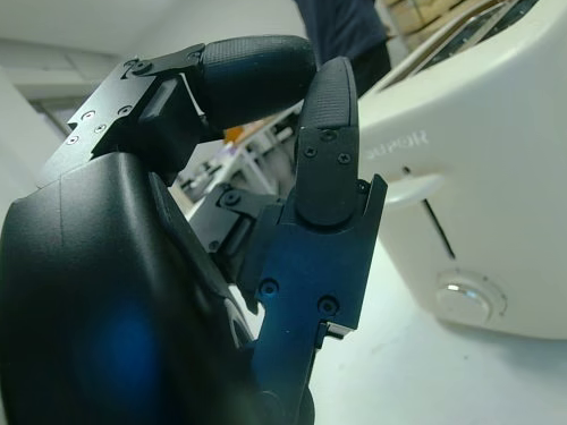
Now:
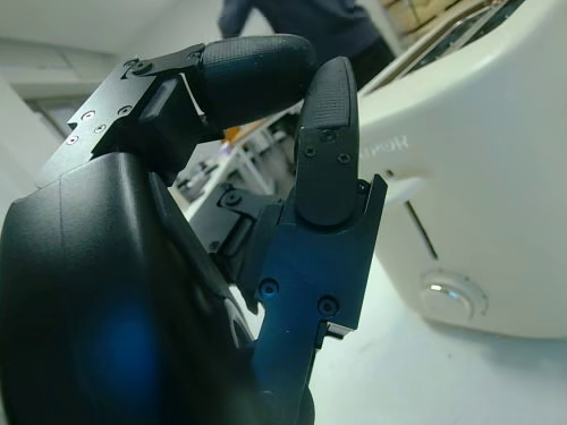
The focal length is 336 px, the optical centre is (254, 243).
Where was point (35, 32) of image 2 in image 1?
[39, 33]
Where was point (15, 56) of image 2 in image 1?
[18, 56]
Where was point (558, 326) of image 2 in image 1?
out of view
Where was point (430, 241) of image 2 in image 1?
[447, 241]
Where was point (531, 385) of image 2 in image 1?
[550, 387]
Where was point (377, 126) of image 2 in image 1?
[394, 122]
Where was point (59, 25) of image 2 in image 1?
[62, 26]
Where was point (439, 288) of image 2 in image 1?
[456, 288]
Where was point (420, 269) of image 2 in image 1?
[436, 268]
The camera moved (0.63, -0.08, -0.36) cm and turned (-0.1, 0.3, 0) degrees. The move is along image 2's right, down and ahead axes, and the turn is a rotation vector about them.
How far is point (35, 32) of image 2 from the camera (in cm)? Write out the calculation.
Same point in image 1: (39, 33)
Lens distortion: small
Without the rotation = (39, 33) rotated by (0.1, -0.3, 0) degrees = (36, 31)
Parallax in x = 36 - 35 = 1 px, too small to triangulate
Depth ≈ 229.5 cm
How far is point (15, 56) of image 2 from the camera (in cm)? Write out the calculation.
Same point in image 1: (18, 56)
Lens distortion: small
Without the rotation = (18, 56) rotated by (0.1, -0.3, 0) degrees = (15, 55)
Parallax in y = 55 - 56 = -1 px, too small to triangulate
Depth ≈ 218.2 cm
